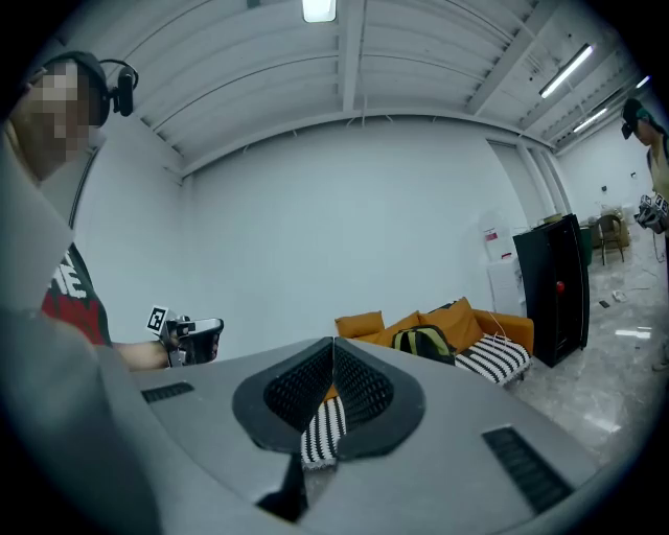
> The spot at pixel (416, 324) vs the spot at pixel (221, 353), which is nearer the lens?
spot at pixel (416, 324)
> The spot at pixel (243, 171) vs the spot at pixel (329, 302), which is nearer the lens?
spot at pixel (329, 302)
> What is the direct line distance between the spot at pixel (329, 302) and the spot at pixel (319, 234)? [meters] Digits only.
0.57
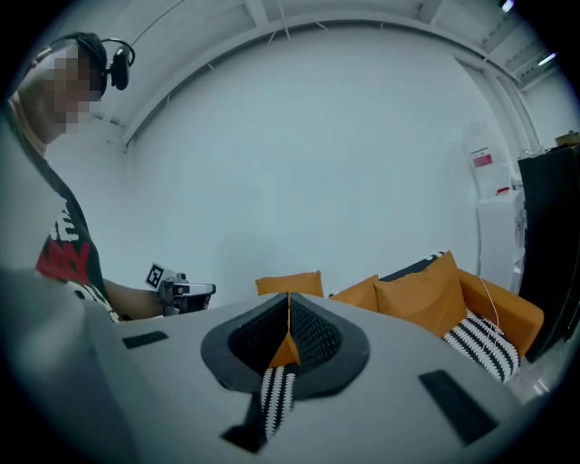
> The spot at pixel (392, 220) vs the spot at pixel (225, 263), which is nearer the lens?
spot at pixel (392, 220)
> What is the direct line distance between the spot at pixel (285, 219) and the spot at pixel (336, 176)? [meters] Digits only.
0.36
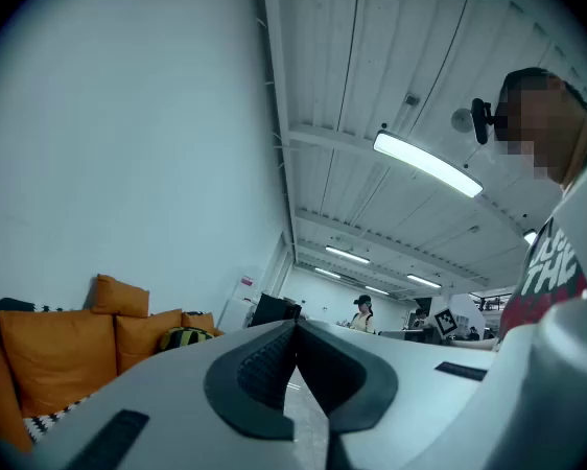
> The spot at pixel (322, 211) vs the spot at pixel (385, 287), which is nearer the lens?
spot at pixel (322, 211)
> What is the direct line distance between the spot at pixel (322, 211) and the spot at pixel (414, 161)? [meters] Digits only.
1.96
